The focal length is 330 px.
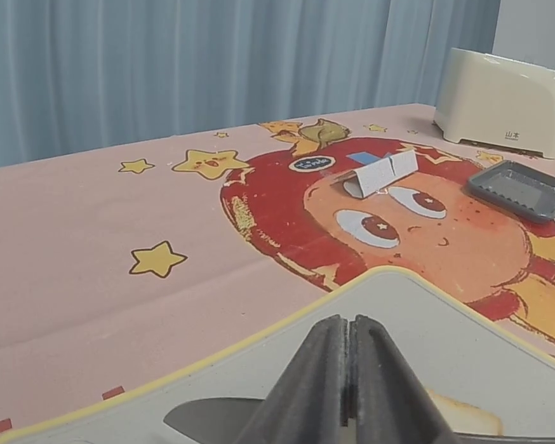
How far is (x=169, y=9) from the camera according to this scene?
0.745 meters

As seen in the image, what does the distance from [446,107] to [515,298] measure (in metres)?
0.426

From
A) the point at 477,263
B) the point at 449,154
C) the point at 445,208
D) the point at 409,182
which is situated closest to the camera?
the point at 477,263

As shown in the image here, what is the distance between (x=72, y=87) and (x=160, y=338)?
2.661ft

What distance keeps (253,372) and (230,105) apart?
0.961 m

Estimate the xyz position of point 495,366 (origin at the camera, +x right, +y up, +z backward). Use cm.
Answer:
(11.2, -8.4, -15.1)

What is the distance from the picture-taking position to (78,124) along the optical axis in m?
0.780

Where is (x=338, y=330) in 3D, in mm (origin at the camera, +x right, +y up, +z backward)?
(15, -28, -83)

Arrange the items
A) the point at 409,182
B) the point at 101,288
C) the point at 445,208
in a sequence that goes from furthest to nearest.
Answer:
the point at 409,182, the point at 445,208, the point at 101,288

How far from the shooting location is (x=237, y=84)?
3.241 feet

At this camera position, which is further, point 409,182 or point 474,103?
point 474,103

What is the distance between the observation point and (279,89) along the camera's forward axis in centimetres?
110.7

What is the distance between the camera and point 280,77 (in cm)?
108.3

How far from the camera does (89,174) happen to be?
31.7cm

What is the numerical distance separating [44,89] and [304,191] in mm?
749

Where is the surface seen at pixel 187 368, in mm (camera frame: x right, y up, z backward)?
(-44, -70, -156)

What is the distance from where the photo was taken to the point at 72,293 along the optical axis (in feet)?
0.624

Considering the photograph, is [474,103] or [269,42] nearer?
[474,103]

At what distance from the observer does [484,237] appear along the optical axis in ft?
0.856

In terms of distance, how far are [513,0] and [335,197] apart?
2.798 metres

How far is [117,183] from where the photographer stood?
308 mm

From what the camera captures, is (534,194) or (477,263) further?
(534,194)

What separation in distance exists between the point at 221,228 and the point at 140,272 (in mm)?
71
